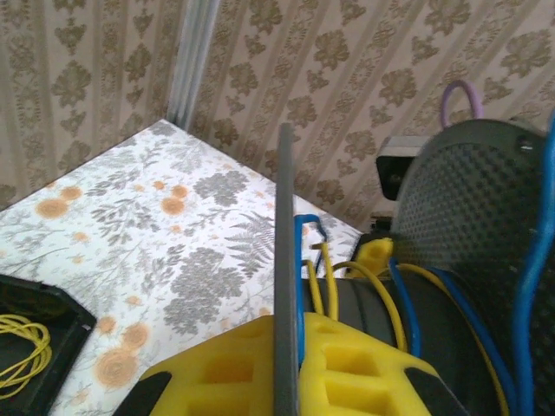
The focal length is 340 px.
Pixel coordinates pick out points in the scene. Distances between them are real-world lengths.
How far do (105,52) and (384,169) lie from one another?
483 mm

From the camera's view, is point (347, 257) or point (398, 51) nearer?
point (398, 51)

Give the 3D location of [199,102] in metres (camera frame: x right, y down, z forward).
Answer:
(-0.189, -0.246, 0.781)

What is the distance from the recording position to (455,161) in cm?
12.6

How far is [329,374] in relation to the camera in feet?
0.20

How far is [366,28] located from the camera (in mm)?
580

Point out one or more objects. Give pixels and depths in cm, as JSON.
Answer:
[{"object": "black case", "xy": [73, 341], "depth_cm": 36.6}]

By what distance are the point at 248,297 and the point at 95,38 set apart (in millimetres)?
441

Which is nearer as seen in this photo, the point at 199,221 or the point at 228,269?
the point at 228,269

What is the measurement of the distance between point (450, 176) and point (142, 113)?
0.68 m

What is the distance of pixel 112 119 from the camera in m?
0.60

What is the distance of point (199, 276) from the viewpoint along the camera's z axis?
529 mm

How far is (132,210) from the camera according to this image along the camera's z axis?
1.856 feet

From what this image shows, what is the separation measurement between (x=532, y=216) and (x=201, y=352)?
97 millimetres

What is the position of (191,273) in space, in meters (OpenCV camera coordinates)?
(-0.139, 0.101, 0.526)

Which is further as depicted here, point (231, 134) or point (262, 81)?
point (231, 134)

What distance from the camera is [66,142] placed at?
0.53 meters

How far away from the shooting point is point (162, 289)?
1.611 ft
